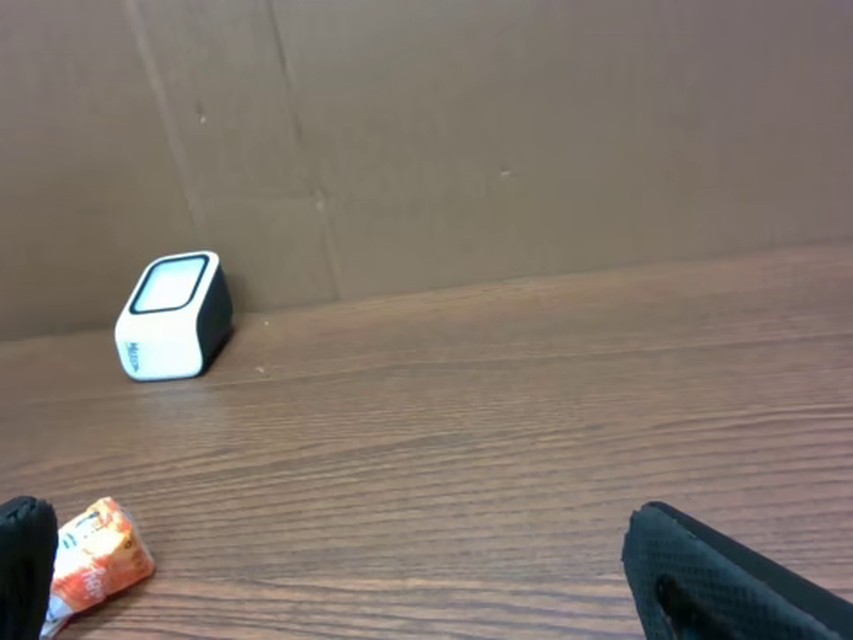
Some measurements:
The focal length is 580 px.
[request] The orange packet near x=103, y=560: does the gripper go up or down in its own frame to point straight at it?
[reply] Down.
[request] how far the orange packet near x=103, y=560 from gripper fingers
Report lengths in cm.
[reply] Approximately 27.6cm.
